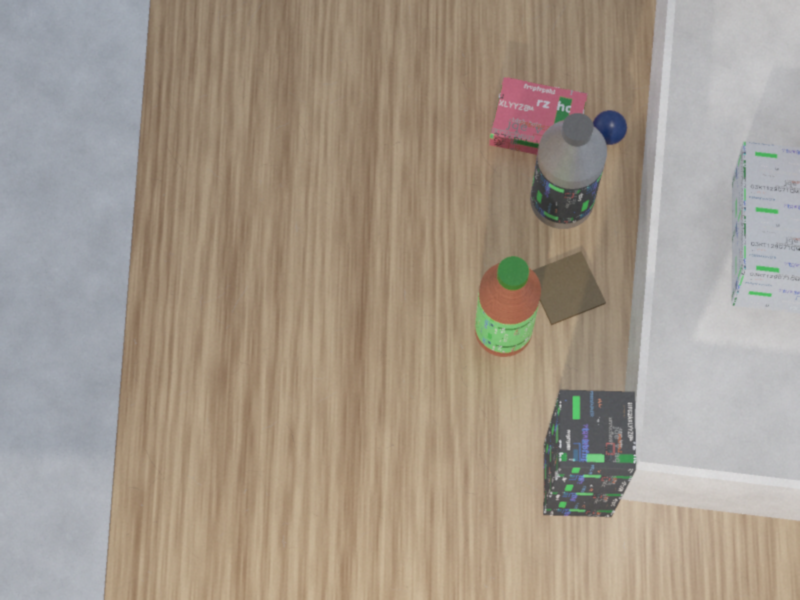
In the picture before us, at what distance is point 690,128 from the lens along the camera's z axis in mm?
1826

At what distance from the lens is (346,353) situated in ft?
5.717

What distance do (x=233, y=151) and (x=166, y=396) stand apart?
282 mm

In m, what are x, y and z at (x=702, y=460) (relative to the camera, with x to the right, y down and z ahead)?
(0.305, 0.162, 1.699)

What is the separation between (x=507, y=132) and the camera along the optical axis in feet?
5.895

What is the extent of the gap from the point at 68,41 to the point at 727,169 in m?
1.399

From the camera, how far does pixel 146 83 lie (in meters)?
1.850

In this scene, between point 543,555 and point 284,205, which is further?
point 284,205

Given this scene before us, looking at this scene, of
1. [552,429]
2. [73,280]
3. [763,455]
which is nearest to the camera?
[552,429]

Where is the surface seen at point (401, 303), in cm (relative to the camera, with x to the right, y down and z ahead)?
(0.2, 0.4, 176.1)

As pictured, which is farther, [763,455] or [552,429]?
[763,455]

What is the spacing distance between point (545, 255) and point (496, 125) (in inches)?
5.89

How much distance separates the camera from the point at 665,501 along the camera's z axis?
1.675 metres

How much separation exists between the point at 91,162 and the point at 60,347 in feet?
1.049

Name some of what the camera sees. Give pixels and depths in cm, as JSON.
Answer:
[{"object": "bottle", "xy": [507, 307], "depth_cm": 161.9}]

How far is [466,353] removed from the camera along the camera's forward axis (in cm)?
174.2

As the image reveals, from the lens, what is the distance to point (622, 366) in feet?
5.698

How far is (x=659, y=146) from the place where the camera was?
1.690 meters
